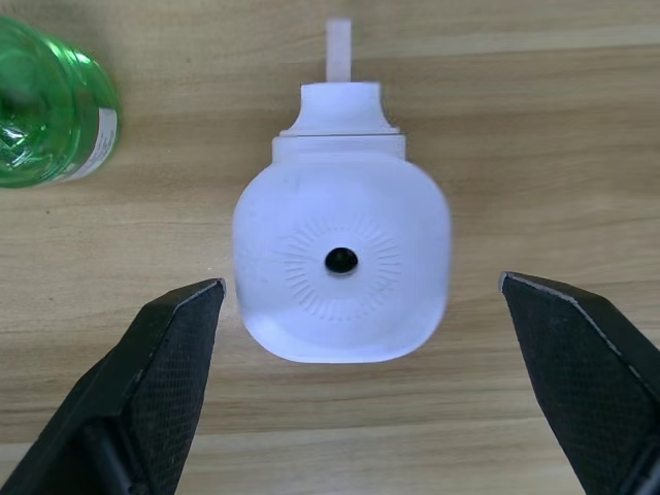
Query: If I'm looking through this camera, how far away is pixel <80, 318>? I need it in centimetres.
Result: About 15.0 centimetres
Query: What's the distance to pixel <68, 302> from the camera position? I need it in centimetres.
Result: About 14.9 centimetres
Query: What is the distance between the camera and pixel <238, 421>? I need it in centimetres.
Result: About 16.0 centimetres
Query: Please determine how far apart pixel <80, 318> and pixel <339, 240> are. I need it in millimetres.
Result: About 116 millimetres
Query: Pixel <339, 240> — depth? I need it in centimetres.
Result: About 9.3 centimetres
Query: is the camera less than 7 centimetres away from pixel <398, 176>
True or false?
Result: False
